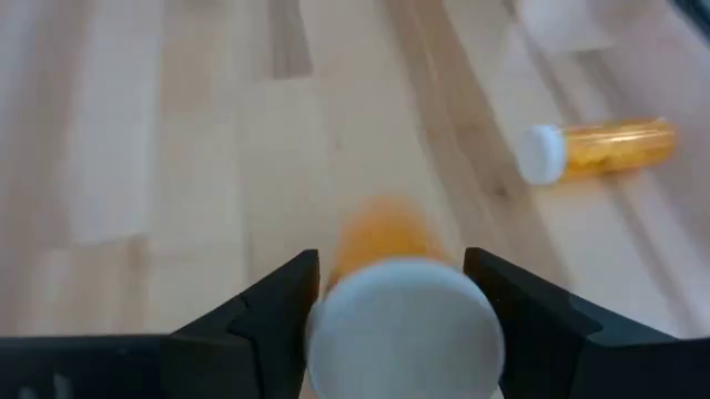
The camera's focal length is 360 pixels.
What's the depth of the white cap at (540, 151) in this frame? Looks like 15.1 cm.
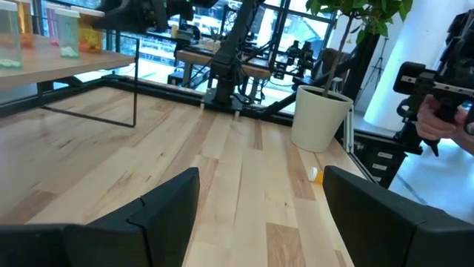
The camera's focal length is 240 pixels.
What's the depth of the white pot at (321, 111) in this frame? Looks like 54.5 cm.
